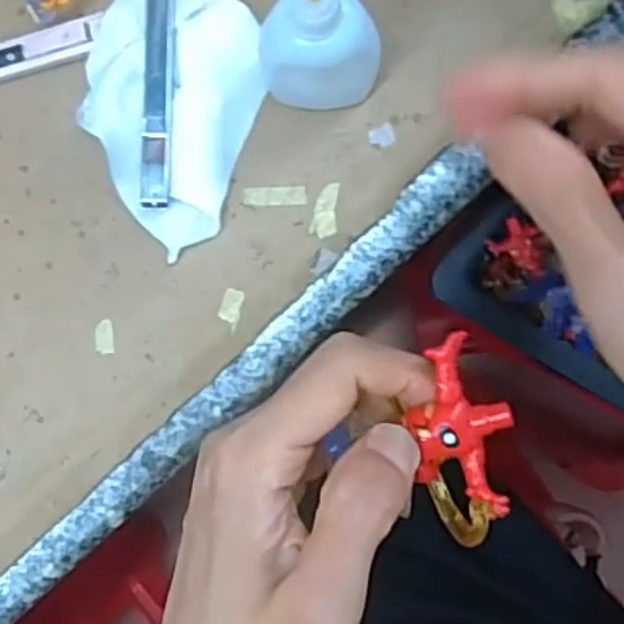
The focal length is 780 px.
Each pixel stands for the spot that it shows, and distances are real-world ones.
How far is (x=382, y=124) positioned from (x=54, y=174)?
0.466ft

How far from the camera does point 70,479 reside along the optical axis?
1.074 ft

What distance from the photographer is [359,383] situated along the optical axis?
22.2 cm

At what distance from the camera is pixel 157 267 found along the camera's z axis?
327mm

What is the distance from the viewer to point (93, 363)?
32.6 centimetres

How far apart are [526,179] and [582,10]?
144 mm

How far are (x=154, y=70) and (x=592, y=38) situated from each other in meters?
0.182

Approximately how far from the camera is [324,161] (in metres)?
0.327

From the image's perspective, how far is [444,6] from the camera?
0.332 meters

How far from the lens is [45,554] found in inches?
13.12

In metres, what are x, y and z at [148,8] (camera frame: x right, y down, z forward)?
(-0.070, -0.129, 0.325)

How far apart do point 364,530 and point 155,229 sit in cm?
16.5

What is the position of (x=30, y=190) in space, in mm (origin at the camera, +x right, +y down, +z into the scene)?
(-126, -54, 332)

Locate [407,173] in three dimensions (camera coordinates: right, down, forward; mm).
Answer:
(37, -57, 330)

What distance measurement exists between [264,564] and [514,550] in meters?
0.346

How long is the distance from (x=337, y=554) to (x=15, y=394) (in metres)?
0.186

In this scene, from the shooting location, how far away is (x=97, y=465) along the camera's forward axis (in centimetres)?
32.7

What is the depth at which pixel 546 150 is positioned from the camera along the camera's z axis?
0.219 m
